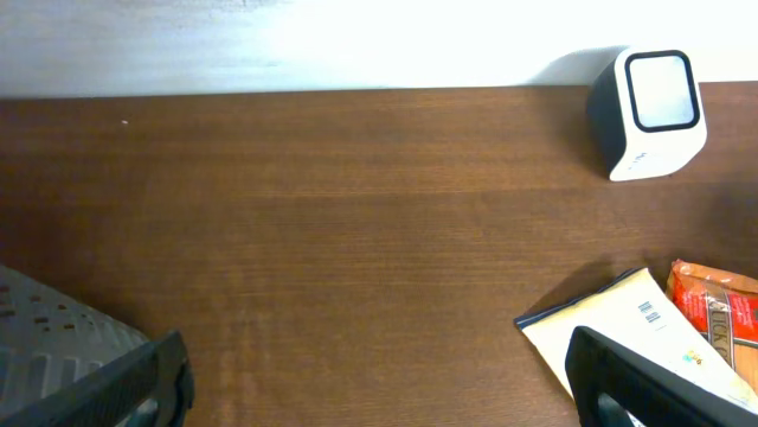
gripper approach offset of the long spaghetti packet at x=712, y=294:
22.1 centimetres.
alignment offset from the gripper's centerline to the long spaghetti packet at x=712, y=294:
Right by 31.6 centimetres, down by 15.5 centimetres.
